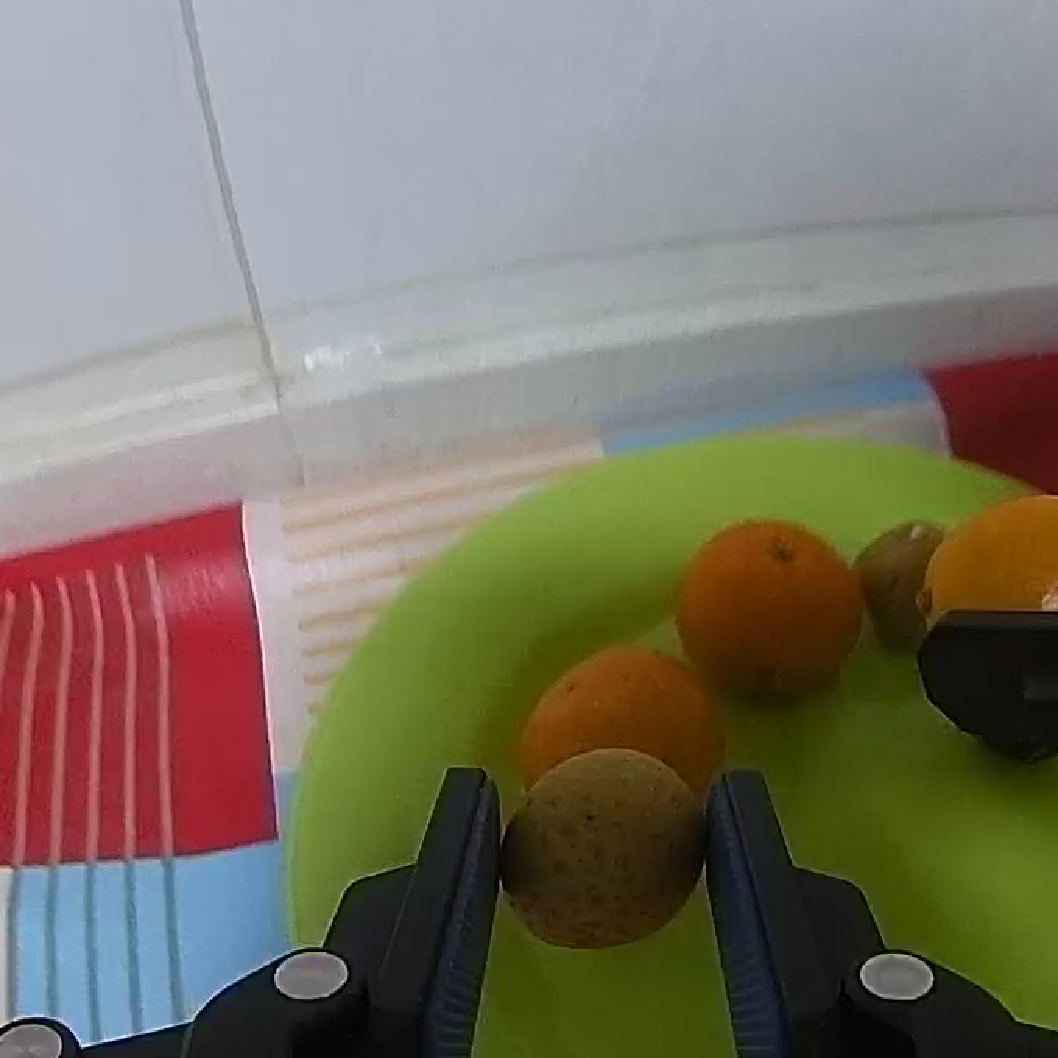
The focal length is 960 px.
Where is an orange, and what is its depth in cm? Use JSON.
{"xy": [772, 603], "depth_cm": 19.6}
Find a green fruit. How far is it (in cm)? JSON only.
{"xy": [599, 857], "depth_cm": 11.0}
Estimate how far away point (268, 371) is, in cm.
24.3
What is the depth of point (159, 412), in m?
0.23
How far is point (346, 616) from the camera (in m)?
0.23
